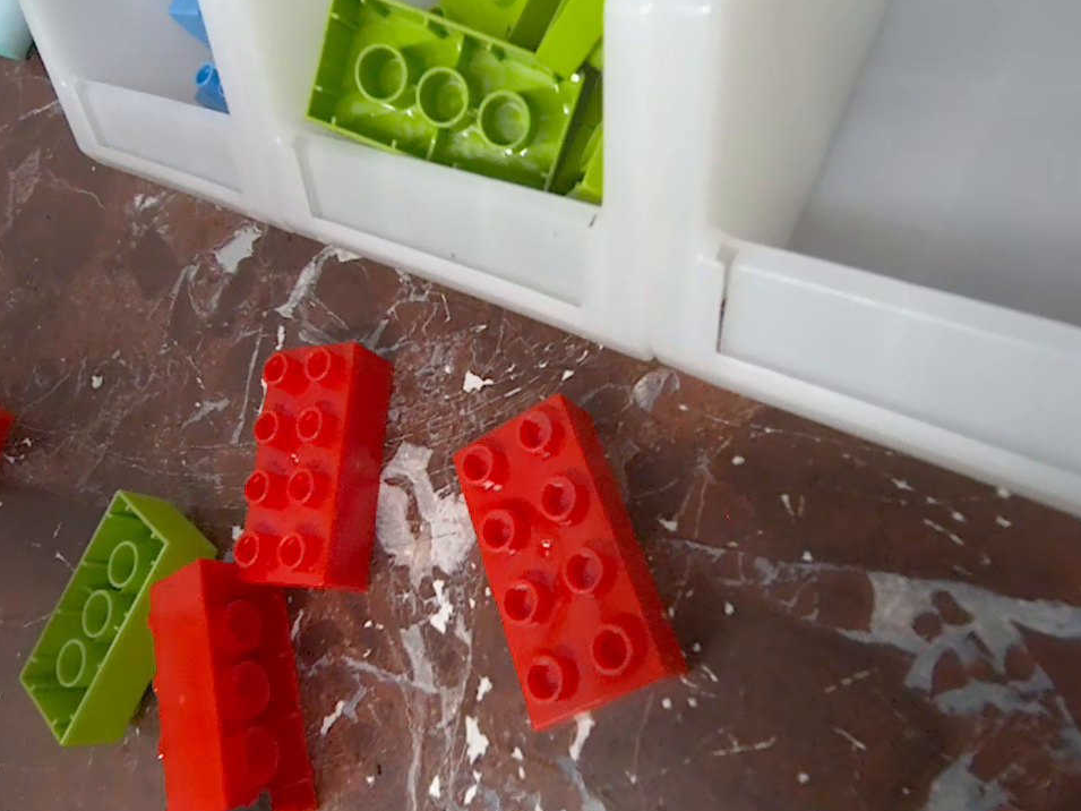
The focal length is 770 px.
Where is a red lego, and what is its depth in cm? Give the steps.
Pixel: (589, 631)
Edges: (507, 424), (611, 699)
Span in the image = sqrt((611 - 507)^2 + (699 - 424)^2) = 294 px
Physical span: about 6.2 cm
Depth = focal length * physical span / span in the image = 770 * 6.2 / 294 = 16.2 cm
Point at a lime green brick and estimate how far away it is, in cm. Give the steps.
Pixel: (422, 87)
Edges: (322, 50), (569, 137)
Span in the image = sqrt((569 - 322)^2 + (137 - 50)^2) = 262 px
Physical span: about 6.5 cm
Depth = focal length * physical span / span in the image = 770 * 6.5 / 262 = 19.1 cm
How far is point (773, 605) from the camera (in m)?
0.164
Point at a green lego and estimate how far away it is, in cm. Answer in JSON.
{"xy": [91, 664], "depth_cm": 22.9}
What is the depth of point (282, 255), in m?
0.266
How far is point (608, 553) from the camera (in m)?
0.164
